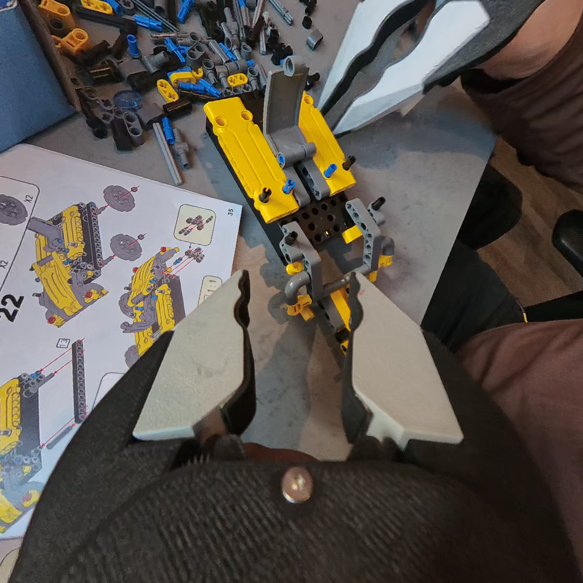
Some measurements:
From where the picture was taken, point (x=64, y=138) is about 15.5 cm away.
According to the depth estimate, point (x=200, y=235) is 16.8 cm from the camera.
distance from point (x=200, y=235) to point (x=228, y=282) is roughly 6.4 cm
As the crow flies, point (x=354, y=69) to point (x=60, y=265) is 22.0 cm.
